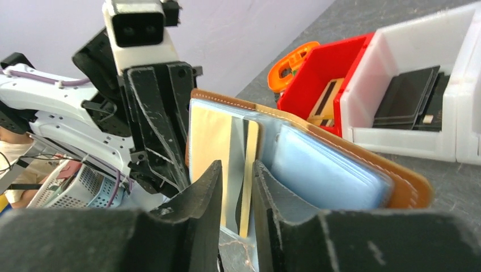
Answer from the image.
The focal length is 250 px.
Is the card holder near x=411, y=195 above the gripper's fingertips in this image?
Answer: No.
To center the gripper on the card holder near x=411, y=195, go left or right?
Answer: Right.
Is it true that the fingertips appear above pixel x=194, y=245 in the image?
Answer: Yes.
